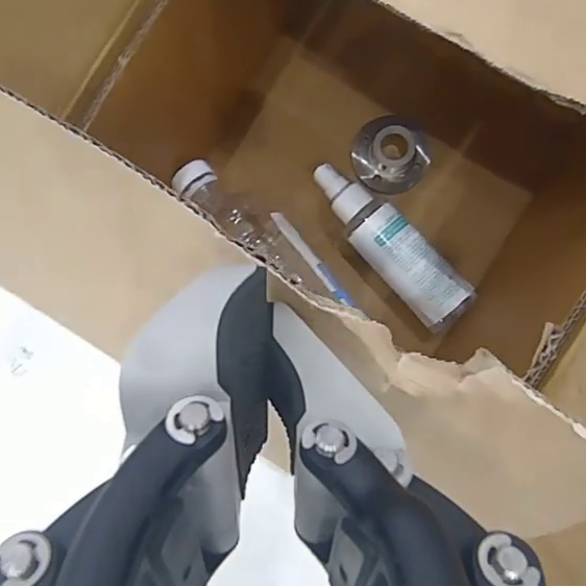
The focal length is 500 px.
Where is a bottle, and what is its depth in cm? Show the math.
Position in the image: (380, 235)
Endpoints: (315, 169), (458, 315)
Apparent span = sqrt((458 - 315)**2 + (315 - 169)**2) = 204 px
Real span ~ 14.0 cm
Depth = focal length * real span / apparent span = 500 * 14.0 / 204 = 34.3 cm
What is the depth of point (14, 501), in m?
0.39
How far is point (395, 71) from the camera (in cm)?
37.0
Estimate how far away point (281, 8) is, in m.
0.34
